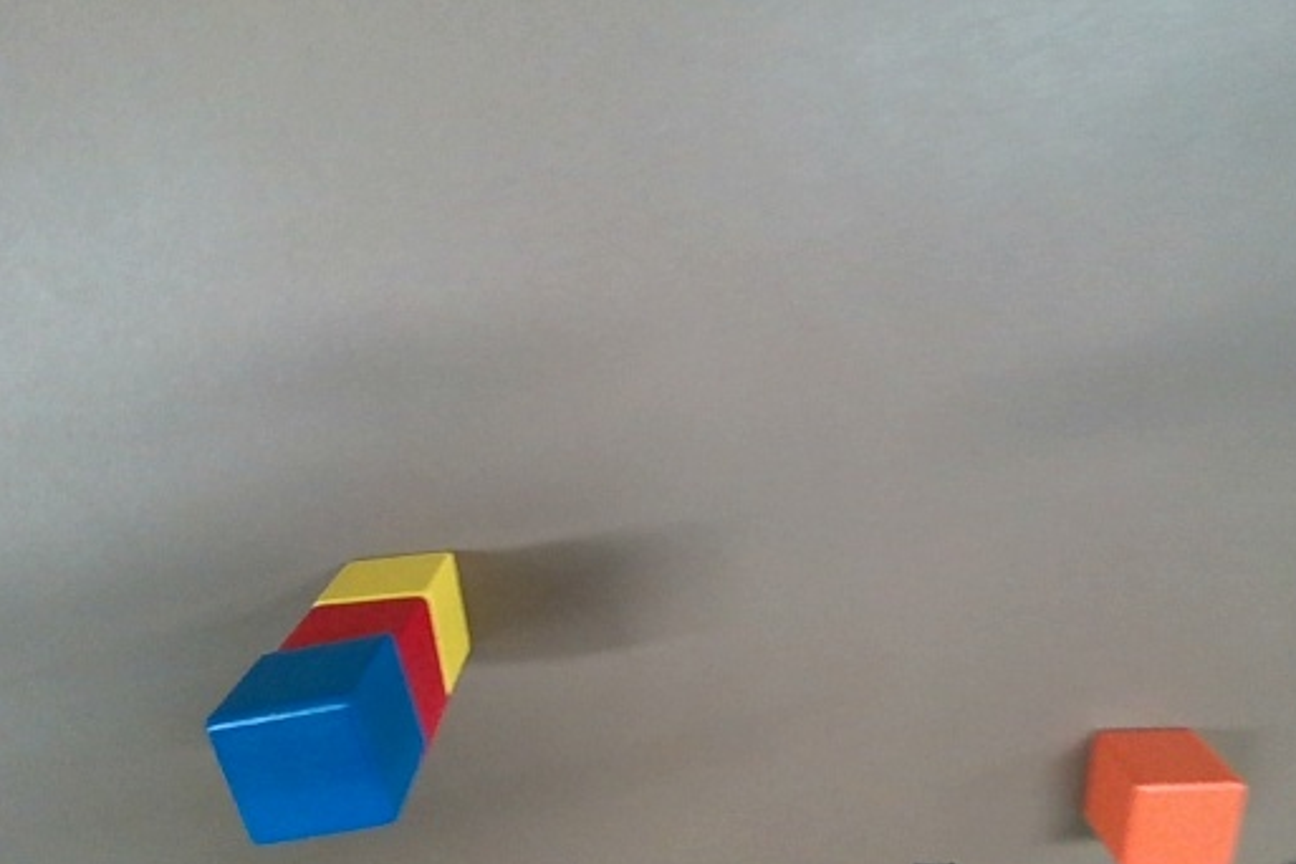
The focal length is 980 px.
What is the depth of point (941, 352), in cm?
41.7
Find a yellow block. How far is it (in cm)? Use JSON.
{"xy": [425, 574], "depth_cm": 41.4}
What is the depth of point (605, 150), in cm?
38.8
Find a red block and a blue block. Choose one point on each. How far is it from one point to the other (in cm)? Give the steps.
Red block: at (405, 622), depth ~ 36.9 cm
Blue block: at (314, 736), depth ~ 30.4 cm
Difference in the image plane ~ 3.1 cm
Depth difference = 36.9 - 30.4 = 6.5 cm
Straight-line distance = sqrt(difference in the image plane**2 + depth difference**2) = sqrt(3.1**2 + 6.5**2) = 7.2 cm
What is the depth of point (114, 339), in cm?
40.7
